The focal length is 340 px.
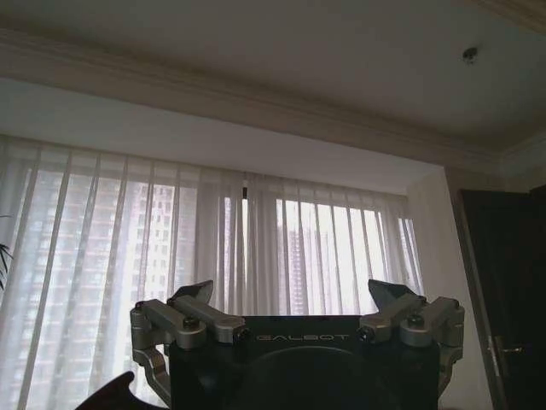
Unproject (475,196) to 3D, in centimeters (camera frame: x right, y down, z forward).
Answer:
(143.6, -7.9, 238.4)

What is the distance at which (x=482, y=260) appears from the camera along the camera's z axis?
2237 mm

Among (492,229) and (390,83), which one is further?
(492,229)

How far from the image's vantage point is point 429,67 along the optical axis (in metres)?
1.877

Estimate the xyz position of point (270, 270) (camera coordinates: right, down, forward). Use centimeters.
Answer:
(-2.8, 50.2, 272.1)

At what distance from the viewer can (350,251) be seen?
305.9 cm

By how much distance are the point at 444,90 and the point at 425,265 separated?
4.317 ft

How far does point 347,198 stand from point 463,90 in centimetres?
140.6

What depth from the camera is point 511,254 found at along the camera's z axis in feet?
7.551

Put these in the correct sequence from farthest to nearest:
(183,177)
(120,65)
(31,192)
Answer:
(183,177) > (31,192) > (120,65)

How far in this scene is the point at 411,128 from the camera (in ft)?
8.130

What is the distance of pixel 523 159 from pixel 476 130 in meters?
0.512

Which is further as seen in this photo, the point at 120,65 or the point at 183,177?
the point at 183,177

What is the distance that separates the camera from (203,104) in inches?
75.25

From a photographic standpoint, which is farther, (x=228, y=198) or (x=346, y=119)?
(x=228, y=198)

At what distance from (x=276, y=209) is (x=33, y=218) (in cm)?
175.4

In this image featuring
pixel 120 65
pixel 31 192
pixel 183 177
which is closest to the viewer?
pixel 120 65

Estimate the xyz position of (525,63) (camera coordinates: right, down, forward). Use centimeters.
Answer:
(139.7, -80.1, 185.7)

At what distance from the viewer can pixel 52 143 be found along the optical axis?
2.309 metres

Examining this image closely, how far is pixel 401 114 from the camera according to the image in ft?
7.646

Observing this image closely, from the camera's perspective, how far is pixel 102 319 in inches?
84.05

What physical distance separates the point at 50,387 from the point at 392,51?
8.791ft

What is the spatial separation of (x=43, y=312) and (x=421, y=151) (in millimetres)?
2757
